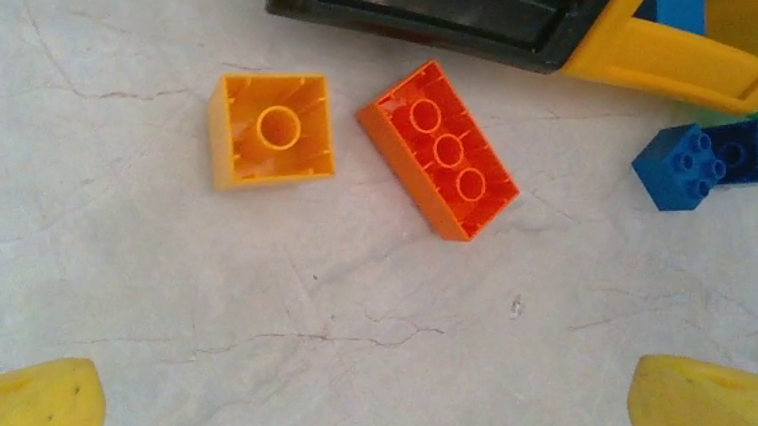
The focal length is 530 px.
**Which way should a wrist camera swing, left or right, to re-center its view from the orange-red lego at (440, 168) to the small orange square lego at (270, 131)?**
left

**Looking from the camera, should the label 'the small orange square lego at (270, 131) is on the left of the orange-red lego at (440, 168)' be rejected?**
no

